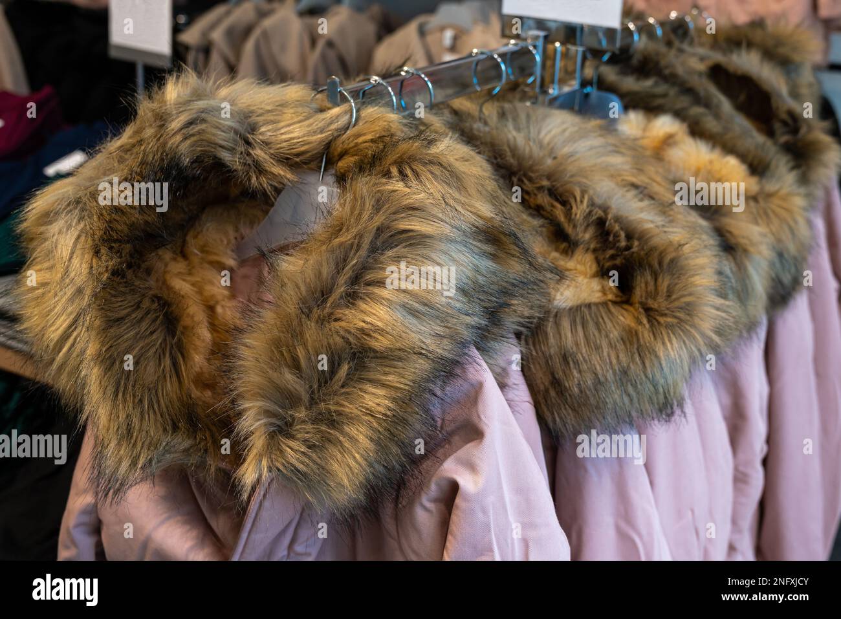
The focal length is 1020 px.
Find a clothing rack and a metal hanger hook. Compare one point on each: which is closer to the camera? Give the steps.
Clothing rack: at (503, 63), depth ≈ 123.5 cm
Metal hanger hook: at (345, 131), depth ≈ 99.1 cm
Depths: 99.1 < 123.5
Closer to the camera: metal hanger hook
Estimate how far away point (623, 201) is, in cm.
109.5
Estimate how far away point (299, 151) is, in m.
0.981
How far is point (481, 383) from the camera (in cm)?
94.8
